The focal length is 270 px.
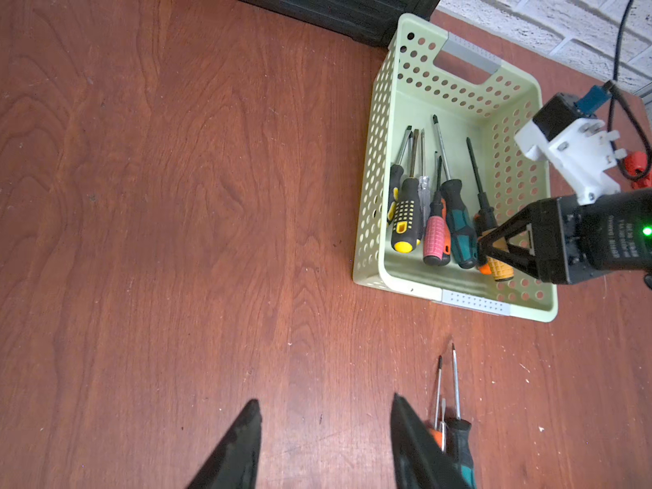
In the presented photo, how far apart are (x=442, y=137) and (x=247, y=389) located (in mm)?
397

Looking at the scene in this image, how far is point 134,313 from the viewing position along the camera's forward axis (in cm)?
24.9

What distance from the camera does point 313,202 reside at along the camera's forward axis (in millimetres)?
323

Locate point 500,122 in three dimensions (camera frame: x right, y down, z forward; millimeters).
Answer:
(262, -171, 409)

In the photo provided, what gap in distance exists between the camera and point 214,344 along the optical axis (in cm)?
26.1

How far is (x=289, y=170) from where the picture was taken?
0.32m

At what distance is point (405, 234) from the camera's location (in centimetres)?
29.4

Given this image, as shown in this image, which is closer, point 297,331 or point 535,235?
point 535,235

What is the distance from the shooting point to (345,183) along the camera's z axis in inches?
13.39

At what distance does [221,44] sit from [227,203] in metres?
0.19

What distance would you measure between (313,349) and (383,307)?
0.09 metres

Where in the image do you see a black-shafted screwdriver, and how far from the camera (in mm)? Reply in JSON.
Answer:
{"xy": [477, 177], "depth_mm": 398}

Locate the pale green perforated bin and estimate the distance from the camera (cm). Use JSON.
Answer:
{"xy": [373, 177], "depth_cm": 30.3}

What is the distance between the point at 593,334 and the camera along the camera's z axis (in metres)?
0.40

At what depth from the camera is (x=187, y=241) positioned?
0.28 meters

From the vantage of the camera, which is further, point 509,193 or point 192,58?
point 509,193

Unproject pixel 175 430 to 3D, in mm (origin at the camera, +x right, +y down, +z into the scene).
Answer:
(-130, 151, 237)

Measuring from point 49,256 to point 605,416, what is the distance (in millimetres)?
679

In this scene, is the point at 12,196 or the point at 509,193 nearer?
the point at 12,196
